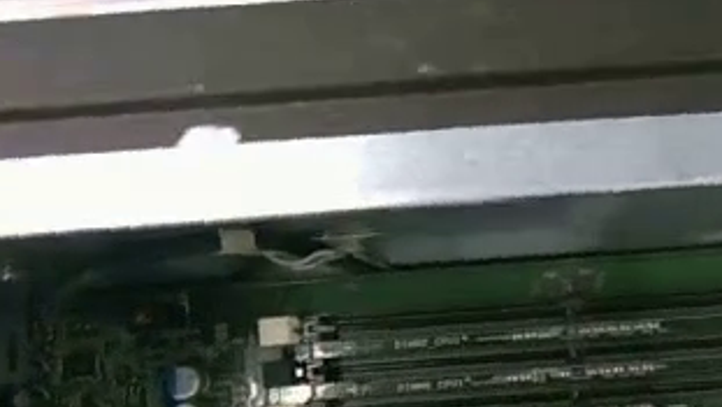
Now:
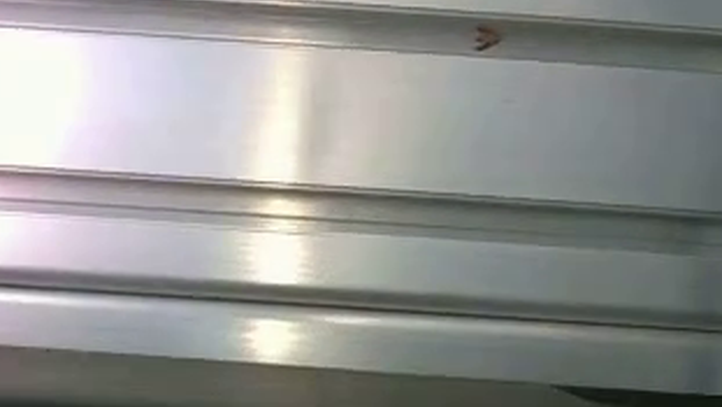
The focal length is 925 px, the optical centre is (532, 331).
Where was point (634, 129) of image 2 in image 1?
hidden
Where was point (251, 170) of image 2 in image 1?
hidden
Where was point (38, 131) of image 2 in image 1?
hidden
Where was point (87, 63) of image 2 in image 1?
hidden
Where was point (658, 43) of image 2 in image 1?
out of view
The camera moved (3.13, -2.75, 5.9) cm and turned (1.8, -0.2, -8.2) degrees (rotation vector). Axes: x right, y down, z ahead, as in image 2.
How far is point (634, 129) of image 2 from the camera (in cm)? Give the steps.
In image 1: hidden, so can't triangulate
Depth ≈ 20.6 cm
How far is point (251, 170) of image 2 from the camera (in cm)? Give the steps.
In image 1: hidden, so can't triangulate
Depth ≈ 20.5 cm
